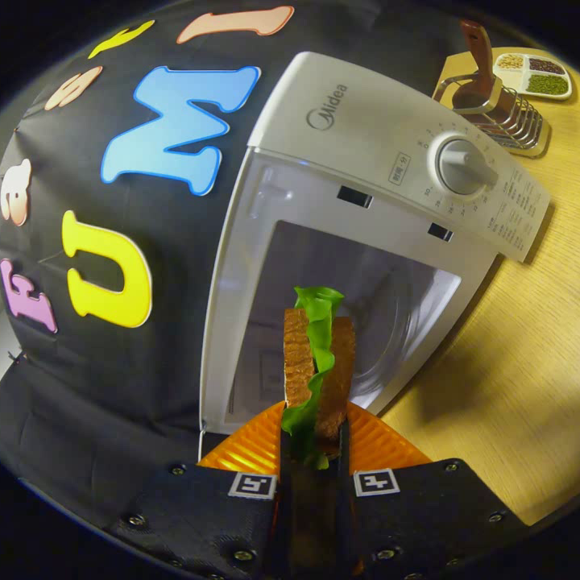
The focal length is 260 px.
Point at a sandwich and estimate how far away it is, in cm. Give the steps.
Position in the image: (319, 347)
Edge pixels: (284, 376), (351, 378)
Size in the image = sqrt((351 - 284)^2 + (378 - 376)^2) = 67 px
Physical size ≈ 3.2 cm
Depth = focal length * physical size / size in the image = 260 * 3.2 / 67 = 12.4 cm
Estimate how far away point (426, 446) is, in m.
0.244
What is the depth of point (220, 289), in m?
0.165
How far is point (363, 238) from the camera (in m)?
0.162
